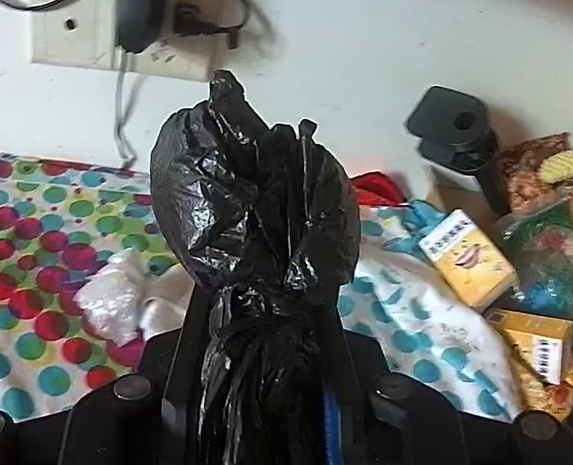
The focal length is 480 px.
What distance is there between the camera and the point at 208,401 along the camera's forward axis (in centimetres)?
9.1

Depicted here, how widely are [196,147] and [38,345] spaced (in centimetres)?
28.5

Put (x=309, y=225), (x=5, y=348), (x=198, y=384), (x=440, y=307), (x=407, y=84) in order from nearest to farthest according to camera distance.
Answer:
1. (x=198, y=384)
2. (x=309, y=225)
3. (x=5, y=348)
4. (x=440, y=307)
5. (x=407, y=84)

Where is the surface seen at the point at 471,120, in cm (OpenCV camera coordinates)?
(16.3, -9.5, 39.3)

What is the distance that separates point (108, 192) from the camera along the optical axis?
45.7cm

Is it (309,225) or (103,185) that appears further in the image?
(103,185)

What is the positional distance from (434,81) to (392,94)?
0.148 feet

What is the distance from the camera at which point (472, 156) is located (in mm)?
421

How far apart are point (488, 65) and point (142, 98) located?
34.4 cm

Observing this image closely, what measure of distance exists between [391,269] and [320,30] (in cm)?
22.0

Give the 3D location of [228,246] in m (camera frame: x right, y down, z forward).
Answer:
(-0.013, 0.003, 0.111)

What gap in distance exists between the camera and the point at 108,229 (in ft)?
1.395

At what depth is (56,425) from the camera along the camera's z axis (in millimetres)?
81

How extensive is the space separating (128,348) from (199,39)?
0.861 ft

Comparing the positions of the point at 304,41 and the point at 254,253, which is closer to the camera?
the point at 254,253

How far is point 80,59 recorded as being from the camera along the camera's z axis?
1.281 feet

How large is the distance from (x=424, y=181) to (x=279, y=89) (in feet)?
0.656

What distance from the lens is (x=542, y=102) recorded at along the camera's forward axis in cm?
46.3

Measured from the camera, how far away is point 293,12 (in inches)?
15.19

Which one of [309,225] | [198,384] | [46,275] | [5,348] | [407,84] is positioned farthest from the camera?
[407,84]

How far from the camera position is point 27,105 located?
423 millimetres

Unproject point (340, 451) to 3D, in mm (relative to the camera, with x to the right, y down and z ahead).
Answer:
(10, 38, 78)

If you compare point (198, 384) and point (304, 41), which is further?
point (304, 41)
